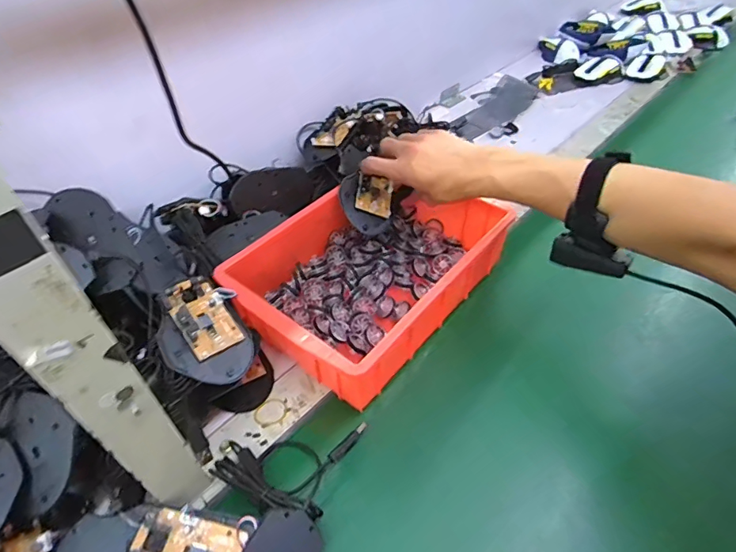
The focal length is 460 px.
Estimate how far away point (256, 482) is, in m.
0.384
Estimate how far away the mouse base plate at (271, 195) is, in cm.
58.9
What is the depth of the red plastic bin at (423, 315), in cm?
52.5
